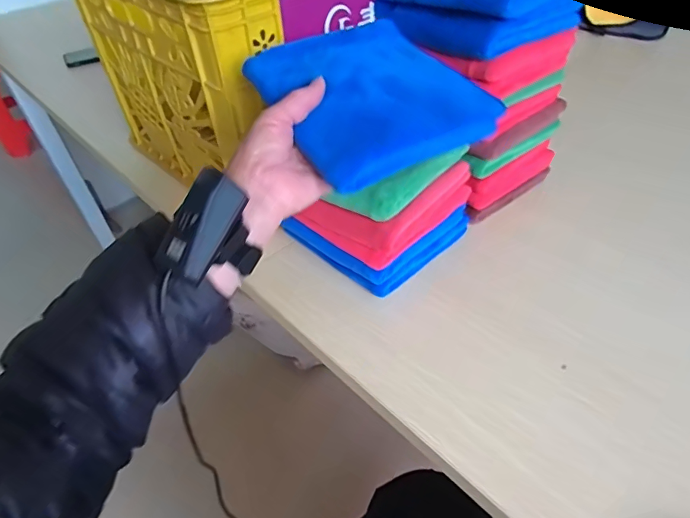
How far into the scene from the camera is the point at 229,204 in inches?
11.46

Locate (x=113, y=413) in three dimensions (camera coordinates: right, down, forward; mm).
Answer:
(-144, 96, 283)

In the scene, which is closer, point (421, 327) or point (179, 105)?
point (421, 327)

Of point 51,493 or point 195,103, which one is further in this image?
point 195,103

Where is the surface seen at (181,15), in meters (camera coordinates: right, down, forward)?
(-0.166, -0.247, 0.464)

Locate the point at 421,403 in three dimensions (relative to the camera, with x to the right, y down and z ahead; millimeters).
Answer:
(72, 137, 429)

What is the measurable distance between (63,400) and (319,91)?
285mm

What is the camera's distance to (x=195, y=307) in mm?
304

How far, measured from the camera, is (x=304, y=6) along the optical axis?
0.495 meters

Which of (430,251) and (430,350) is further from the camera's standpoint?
(430,251)

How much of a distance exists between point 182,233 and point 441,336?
0.955 feet

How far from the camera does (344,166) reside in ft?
1.164

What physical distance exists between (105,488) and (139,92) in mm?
567

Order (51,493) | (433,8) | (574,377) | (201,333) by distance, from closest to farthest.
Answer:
(51,493) < (201,333) < (574,377) < (433,8)

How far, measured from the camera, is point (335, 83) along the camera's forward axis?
0.391 meters

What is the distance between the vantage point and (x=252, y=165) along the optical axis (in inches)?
13.45

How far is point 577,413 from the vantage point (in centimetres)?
41.5

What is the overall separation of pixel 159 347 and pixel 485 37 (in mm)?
426

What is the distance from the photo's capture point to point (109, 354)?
282 mm

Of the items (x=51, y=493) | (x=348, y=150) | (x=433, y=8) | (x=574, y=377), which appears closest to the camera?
(x=51, y=493)

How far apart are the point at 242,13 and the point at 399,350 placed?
370 mm

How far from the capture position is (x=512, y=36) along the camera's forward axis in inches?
18.82

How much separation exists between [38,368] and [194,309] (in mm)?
98
